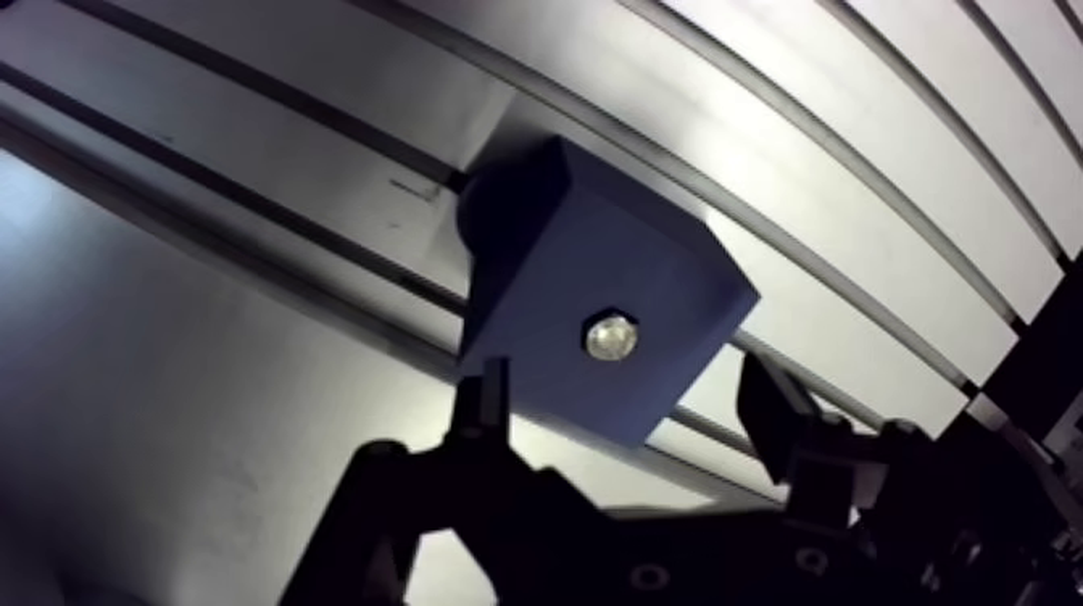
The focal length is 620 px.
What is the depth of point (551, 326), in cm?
19.8
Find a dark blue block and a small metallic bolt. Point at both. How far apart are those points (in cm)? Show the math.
Dark blue block: at (589, 249), depth ~ 18.5 cm
Small metallic bolt: at (611, 337), depth ~ 19.7 cm
Gap across the image ~ 2.9 cm
Depth gap = 19.7 - 18.5 = 1.2 cm
Straight-line distance = sqrt(gap across the image**2 + depth gap**2) = sqrt(2.9**2 + 1.2**2) = 3.1 cm
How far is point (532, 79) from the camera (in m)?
0.233
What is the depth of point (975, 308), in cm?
27.3
